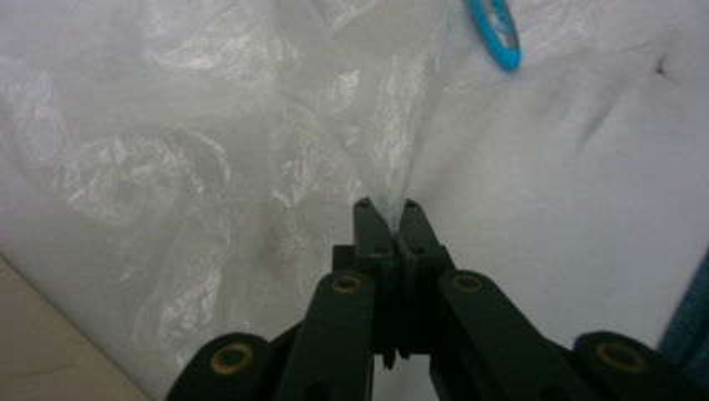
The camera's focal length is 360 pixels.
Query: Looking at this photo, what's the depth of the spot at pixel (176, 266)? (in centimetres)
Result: roughly 12.9 centimetres
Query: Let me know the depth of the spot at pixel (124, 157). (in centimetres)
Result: roughly 13.8 centimetres
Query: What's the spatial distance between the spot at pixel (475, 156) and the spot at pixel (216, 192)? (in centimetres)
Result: roughly 9.6 centimetres
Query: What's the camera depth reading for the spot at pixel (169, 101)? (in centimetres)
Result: roughly 14.6 centimetres
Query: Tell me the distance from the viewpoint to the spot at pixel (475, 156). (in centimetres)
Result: roughly 14.0 centimetres
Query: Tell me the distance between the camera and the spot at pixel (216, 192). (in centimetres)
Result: roughly 12.1 centimetres
